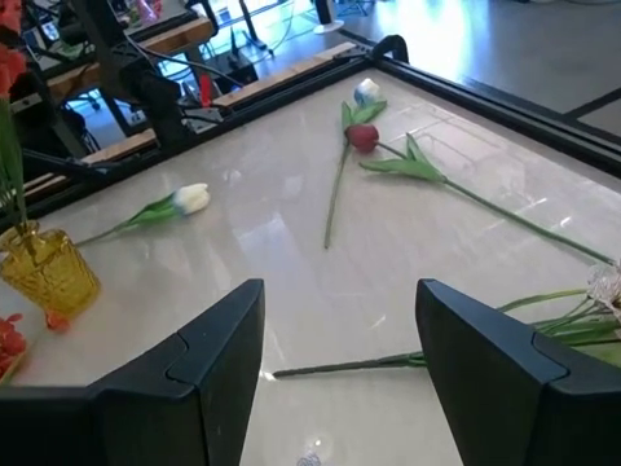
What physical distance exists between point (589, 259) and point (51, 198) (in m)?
0.649

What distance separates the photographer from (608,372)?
0.206ft

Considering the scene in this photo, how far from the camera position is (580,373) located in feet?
0.203

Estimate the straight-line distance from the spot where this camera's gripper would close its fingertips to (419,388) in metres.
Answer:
0.191

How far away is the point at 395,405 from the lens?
26.8 cm

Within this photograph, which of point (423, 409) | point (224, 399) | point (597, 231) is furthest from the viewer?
point (597, 231)

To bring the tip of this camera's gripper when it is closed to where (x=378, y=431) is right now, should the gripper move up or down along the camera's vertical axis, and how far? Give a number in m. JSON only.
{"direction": "down", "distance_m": 0.105}

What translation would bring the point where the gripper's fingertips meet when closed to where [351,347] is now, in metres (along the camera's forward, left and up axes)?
(0.198, -0.019, -0.065)

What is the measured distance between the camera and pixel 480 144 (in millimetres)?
436

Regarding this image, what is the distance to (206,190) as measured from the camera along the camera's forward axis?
1.647ft

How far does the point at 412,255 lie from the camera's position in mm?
355

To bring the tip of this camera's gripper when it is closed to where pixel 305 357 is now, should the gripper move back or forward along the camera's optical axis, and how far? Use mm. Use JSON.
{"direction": "forward", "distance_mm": 202}

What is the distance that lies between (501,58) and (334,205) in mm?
2342

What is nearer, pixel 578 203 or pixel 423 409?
pixel 423 409

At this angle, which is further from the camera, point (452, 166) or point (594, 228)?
point (452, 166)

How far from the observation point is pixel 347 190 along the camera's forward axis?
0.444 m

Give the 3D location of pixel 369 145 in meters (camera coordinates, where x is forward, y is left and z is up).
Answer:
(0.481, -0.067, 0.100)

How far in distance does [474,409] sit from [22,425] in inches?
2.89

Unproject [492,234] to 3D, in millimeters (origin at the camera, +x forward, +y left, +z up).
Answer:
(346, -150, -1)

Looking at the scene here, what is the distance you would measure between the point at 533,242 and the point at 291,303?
0.652ft

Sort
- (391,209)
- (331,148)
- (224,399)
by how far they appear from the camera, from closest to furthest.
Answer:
(224,399), (391,209), (331,148)

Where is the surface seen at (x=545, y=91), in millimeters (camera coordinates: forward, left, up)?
(1958, -1103, 665)

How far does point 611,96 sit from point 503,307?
2010 mm

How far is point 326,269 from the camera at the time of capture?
0.371m

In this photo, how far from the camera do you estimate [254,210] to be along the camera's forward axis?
0.466m
